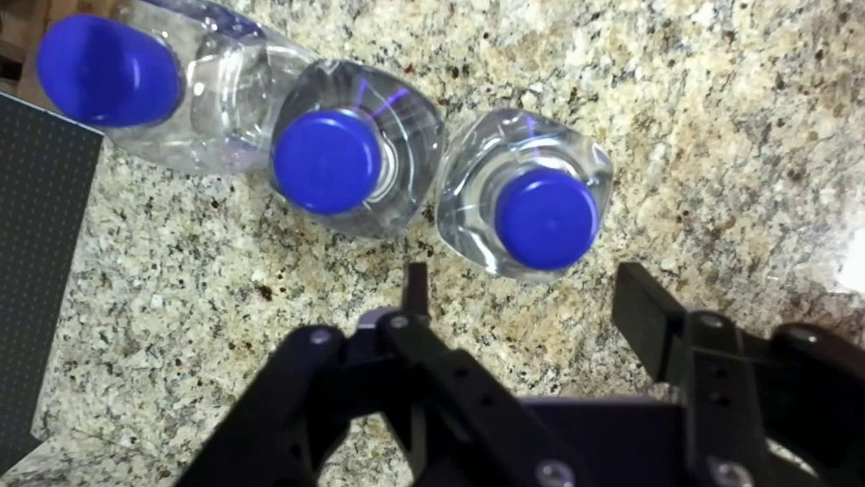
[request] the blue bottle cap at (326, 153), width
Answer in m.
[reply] 0.030
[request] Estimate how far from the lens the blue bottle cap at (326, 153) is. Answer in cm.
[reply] 14.0
